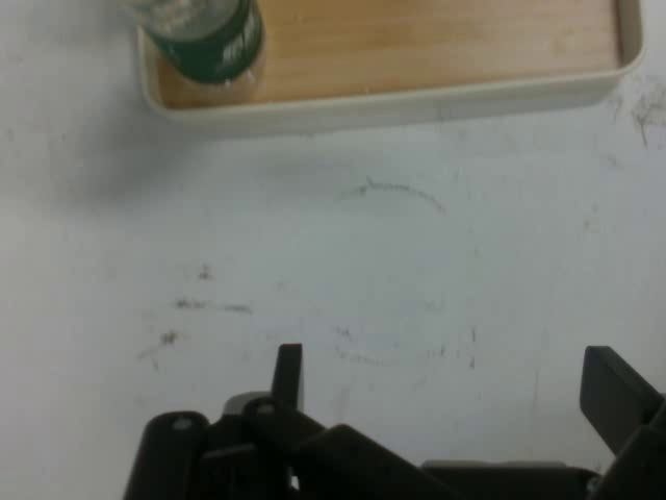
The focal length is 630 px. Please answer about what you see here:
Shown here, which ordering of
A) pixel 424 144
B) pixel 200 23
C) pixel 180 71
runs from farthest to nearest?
pixel 424 144, pixel 180 71, pixel 200 23

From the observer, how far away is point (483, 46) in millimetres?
385

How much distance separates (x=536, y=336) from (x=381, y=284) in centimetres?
9.7

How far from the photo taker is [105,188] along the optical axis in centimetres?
39.6

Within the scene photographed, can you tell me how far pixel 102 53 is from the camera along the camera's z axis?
15.79 inches

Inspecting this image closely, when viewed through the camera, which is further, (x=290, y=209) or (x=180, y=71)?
(x=290, y=209)

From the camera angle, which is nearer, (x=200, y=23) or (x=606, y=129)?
(x=200, y=23)

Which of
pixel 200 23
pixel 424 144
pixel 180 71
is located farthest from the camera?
pixel 424 144

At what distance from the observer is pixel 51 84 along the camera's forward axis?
40.1 cm

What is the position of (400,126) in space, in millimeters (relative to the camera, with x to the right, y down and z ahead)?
(41, -76, 391)

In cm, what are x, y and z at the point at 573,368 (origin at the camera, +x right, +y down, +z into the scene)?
(14.2, 7.1, 37.6)

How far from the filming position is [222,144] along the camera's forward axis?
39.4 centimetres

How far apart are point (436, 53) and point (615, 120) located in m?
0.115

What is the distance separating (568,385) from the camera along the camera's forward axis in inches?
14.80

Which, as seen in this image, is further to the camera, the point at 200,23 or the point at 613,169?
the point at 613,169

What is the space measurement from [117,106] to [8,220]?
9.8 cm

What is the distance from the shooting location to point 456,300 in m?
0.382

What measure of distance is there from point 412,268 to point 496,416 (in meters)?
0.101

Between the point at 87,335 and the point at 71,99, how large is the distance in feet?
0.488

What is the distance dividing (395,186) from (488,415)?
148 millimetres

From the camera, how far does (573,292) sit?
379 mm

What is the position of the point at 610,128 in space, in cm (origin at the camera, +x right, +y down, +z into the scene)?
(16.7, -7.3, 38.4)

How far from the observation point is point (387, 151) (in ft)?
1.276
